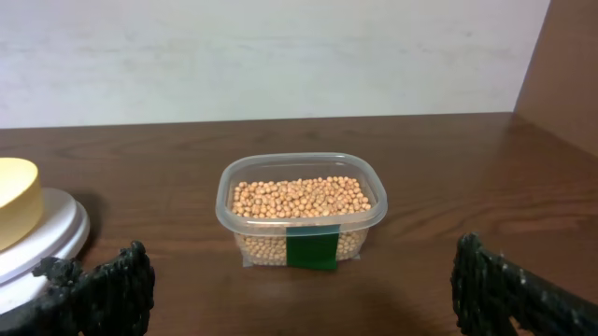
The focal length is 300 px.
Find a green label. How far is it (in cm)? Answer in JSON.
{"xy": [310, 251], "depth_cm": 28.1}
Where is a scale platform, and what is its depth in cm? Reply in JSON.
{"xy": [56, 229], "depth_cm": 29.3}
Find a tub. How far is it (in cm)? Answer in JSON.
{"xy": [301, 210], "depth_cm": 28.6}
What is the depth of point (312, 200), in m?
0.301
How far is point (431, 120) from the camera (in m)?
0.617
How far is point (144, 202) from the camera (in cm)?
39.0
